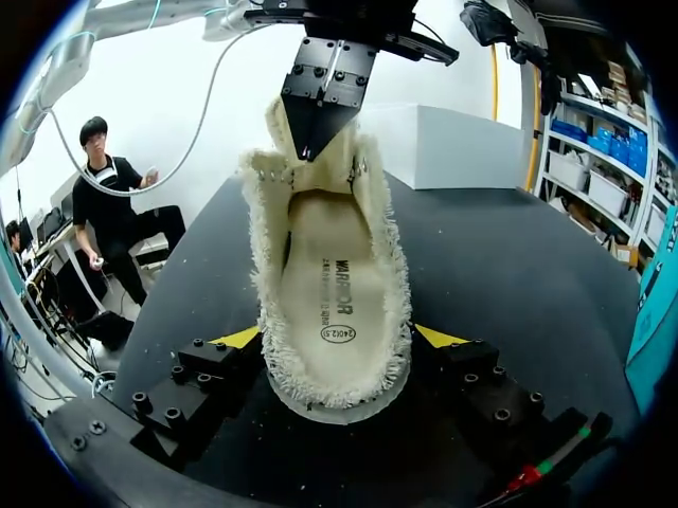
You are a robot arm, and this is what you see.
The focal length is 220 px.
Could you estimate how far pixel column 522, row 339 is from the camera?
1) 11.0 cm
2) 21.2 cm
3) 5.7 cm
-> 1) 11.0 cm
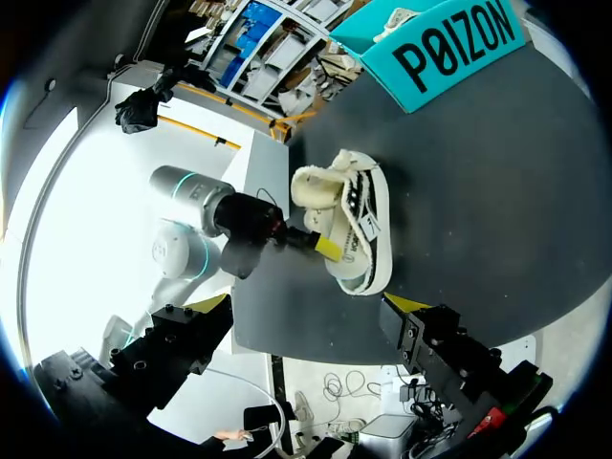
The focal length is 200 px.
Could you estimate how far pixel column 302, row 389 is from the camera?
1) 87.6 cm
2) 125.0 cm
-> 2) 125.0 cm
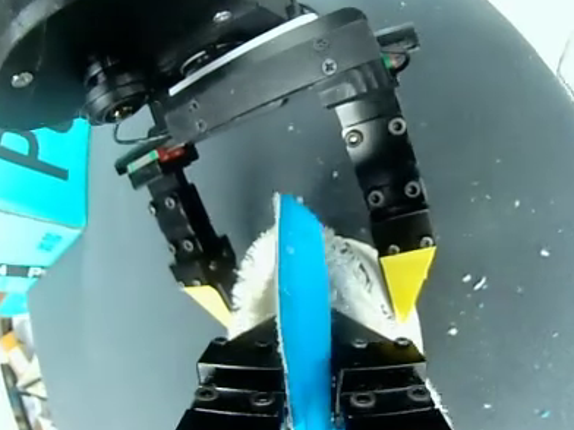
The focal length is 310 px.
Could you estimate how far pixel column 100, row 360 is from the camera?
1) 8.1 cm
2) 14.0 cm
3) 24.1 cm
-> 3) 24.1 cm
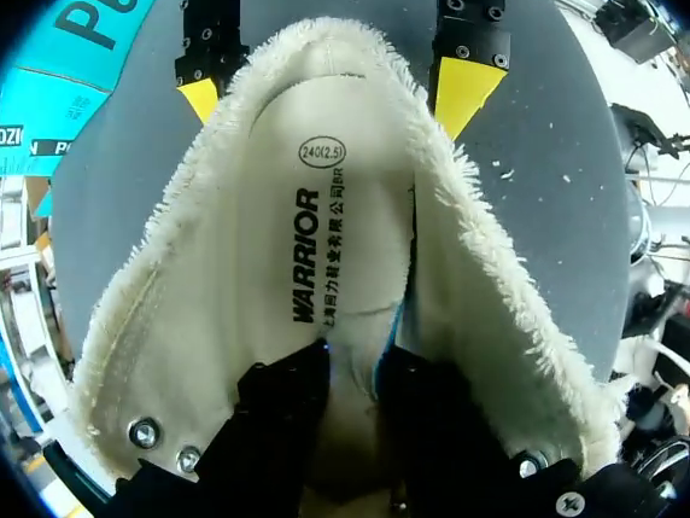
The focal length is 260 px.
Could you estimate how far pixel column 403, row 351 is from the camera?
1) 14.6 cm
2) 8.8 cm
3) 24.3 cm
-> 2) 8.8 cm
